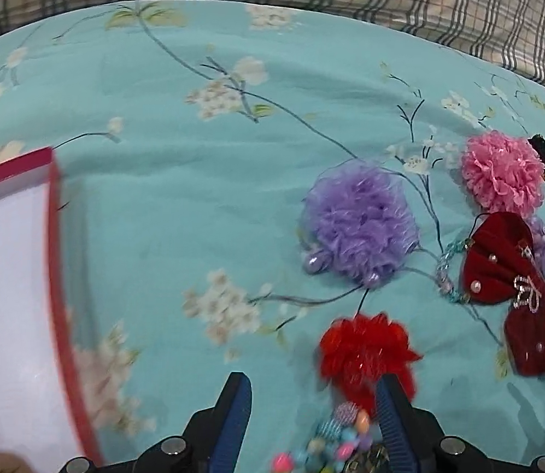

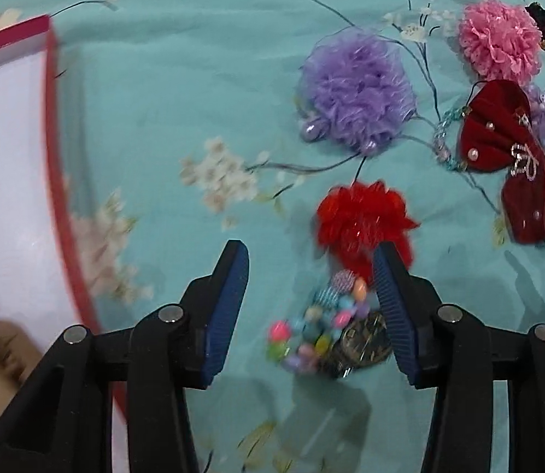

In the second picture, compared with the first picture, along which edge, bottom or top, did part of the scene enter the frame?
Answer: Bottom.
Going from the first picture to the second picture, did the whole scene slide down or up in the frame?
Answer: Up.
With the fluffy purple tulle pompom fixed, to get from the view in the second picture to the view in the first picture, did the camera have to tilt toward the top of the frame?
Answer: Yes.
